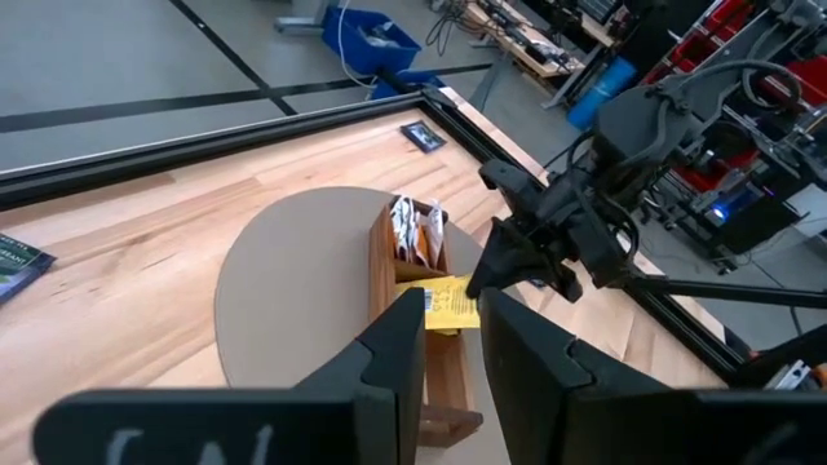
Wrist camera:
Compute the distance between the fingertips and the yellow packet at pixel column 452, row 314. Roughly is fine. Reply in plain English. 29 centimetres away.
